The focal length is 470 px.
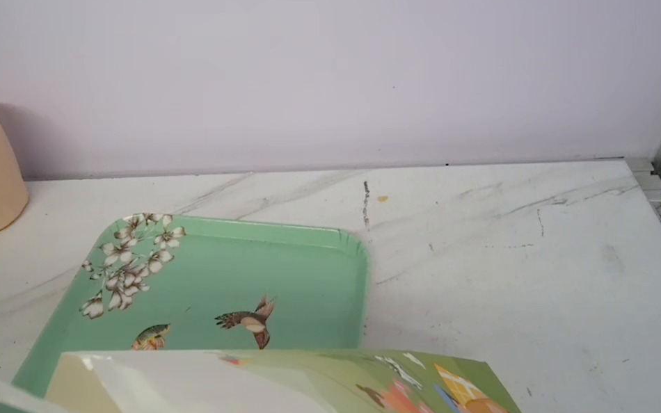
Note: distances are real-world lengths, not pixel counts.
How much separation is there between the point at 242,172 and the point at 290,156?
2.58 inches

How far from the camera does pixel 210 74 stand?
1.809 feet

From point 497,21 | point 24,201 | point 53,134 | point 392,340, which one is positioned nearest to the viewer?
point 392,340

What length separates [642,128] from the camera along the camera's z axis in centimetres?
60.0

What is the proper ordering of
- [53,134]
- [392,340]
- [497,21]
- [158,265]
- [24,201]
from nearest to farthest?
1. [392,340]
2. [158,265]
3. [497,21]
4. [24,201]
5. [53,134]

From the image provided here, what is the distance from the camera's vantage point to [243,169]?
0.633m

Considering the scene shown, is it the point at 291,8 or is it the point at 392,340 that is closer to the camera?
the point at 392,340

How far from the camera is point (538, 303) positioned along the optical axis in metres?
0.457

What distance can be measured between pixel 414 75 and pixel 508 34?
0.092m

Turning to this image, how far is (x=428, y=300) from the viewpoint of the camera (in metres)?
0.459

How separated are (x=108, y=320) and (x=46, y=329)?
0.204ft

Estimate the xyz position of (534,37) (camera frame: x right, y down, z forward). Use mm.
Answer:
(195, -153, 537)

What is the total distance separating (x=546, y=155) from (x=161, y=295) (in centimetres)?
47.2

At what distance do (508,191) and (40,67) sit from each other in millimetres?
567

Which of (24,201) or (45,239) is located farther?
(24,201)

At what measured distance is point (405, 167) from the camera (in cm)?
62.8

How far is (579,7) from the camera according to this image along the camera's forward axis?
20.53 inches

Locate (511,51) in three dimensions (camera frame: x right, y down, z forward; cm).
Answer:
(17.7, -14.4, 54.6)

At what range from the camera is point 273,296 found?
1.502 feet

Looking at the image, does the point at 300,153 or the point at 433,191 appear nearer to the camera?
the point at 433,191

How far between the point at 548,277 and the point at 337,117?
276 mm

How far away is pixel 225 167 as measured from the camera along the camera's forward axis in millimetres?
630

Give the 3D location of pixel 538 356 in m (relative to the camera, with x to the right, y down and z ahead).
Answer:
(0.167, 0.119, 0.419)
